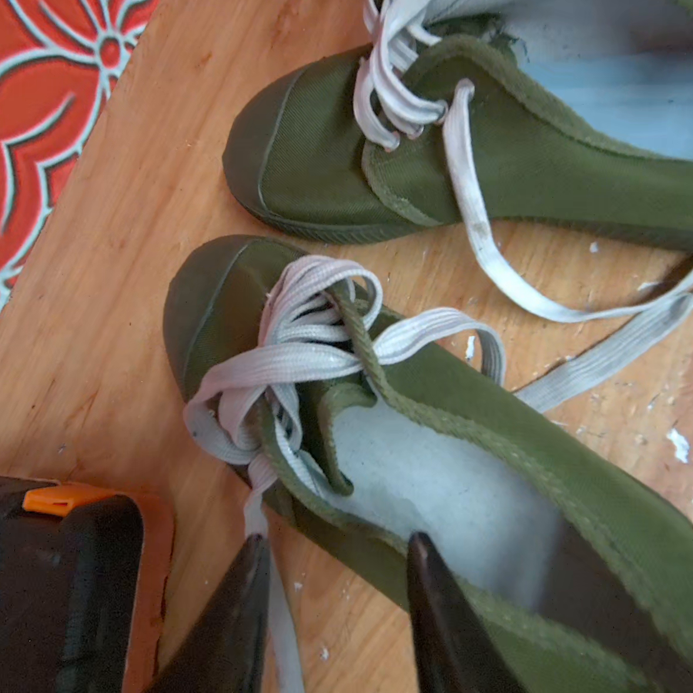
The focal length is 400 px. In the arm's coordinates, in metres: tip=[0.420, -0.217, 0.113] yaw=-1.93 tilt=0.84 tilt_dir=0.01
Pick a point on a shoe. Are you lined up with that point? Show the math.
Shoe: pixel (675, 118)
Going straight down, the gripper lands at: (413, 509)
Offset right in the picture ≈ 0.117 m
Offset up in the picture ≈ 0.140 m
Picture right, in the arm's axes = (cos(yaw), sin(yaw)) = (cos(-1.93), sin(-1.93)) = (-0.352, -0.936)
Picture up, in the arm's axes = (-sin(yaw), cos(yaw)) = (0.936, -0.352)
Move = offset right × picture right + offset up × picture up = 0.117 × (-0.352, -0.936) + 0.140 × (0.936, -0.352) = (0.090, -0.159) m
Target = tip + move = (0.420, -0.217) + (0.090, -0.159) = (0.510, -0.376) m
Distance to move = √(0.090² + (-0.159)²) = 0.183 m
Lined up (within 0.02 m)? 0.183 ≥ 0.02, so no
